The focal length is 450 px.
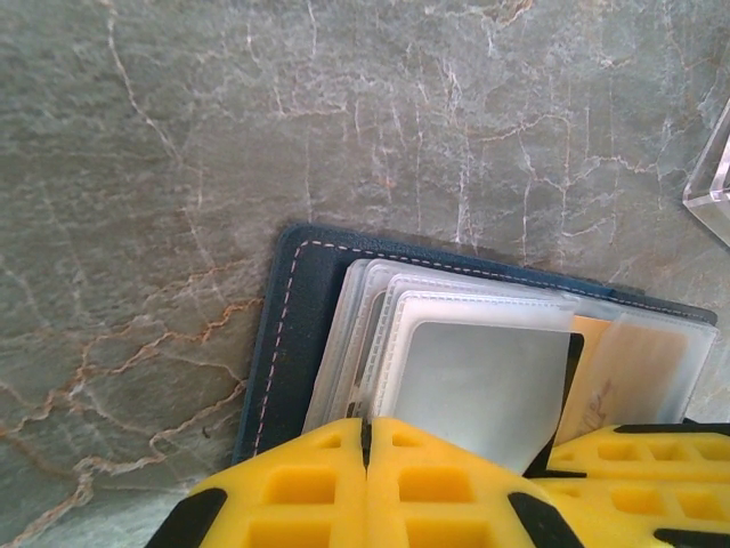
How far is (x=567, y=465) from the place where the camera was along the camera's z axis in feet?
0.399

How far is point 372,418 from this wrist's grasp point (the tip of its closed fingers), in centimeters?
0.6

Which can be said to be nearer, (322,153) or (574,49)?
(322,153)

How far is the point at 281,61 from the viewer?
74mm

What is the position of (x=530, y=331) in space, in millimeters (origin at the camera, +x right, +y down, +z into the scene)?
(42, 14, 109)

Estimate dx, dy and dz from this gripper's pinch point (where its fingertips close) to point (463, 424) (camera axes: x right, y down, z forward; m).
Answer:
(0.024, 0.001, 0.014)

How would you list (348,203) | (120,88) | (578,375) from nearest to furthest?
(120,88) → (348,203) → (578,375)

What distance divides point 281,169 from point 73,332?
0.142 ft

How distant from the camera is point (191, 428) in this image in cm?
8.6

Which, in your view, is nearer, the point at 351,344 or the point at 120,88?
the point at 120,88

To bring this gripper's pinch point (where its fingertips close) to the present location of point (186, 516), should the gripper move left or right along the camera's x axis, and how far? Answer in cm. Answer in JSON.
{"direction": "left", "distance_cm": 2.3}

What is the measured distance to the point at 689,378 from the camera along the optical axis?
0.153 metres

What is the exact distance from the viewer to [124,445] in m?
0.081

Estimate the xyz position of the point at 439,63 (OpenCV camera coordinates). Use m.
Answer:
(0.016, -0.042, 0.088)

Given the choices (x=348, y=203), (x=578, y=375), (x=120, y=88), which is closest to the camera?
(x=120, y=88)

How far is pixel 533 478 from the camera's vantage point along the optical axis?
4.71 inches

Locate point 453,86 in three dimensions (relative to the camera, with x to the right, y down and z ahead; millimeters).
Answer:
(19, -39, 92)

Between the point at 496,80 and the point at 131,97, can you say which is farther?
the point at 496,80

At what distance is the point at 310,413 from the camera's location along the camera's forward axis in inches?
3.61

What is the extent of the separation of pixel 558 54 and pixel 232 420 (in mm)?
108

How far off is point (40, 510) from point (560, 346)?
11.6cm

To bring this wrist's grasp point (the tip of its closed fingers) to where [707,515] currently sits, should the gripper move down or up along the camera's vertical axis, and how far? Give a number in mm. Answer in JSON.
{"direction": "down", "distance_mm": 18}

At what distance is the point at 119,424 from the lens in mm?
79

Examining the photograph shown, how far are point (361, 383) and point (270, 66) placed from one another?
6.1 cm

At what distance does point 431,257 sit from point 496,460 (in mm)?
58

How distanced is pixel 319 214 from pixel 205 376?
0.037m

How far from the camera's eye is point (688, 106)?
0.133 m
